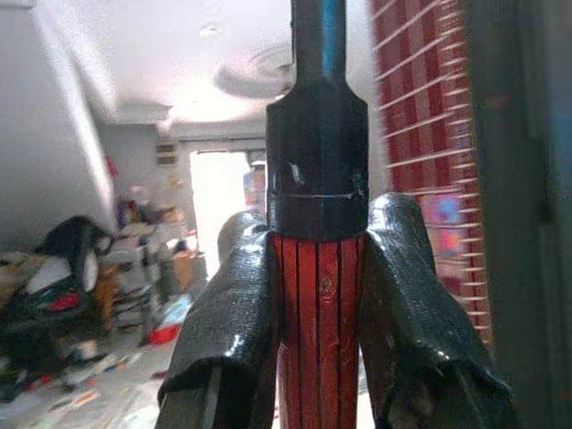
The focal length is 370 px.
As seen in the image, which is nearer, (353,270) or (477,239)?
(353,270)

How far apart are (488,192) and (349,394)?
47.9 cm

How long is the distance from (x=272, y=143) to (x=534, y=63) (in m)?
0.57

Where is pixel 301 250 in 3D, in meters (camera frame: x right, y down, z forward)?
(0.003, 0.008, 0.077)

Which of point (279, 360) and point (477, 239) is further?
point (477, 239)

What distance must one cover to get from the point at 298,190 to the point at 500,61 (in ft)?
1.75

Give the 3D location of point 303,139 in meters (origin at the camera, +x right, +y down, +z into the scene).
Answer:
(0.003, -0.014, 0.072)

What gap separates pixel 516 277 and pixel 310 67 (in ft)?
1.77

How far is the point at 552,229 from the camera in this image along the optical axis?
0.50 meters

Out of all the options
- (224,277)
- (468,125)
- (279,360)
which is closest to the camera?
(224,277)

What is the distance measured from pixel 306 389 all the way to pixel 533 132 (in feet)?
1.82

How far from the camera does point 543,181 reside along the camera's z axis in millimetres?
505

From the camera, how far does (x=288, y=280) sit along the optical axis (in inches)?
3.14

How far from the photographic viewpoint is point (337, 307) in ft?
0.26

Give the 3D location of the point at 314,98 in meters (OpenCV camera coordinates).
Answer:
(0.005, -0.022, 0.069)

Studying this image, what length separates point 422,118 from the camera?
21.00 inches

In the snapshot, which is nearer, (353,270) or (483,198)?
(353,270)

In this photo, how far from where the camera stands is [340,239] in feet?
0.25

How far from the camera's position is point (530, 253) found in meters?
0.50

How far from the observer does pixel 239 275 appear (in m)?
0.07

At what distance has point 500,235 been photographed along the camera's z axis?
49.4cm

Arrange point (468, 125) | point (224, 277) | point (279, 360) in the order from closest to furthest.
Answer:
1. point (224, 277)
2. point (279, 360)
3. point (468, 125)

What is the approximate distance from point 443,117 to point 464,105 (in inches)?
1.19
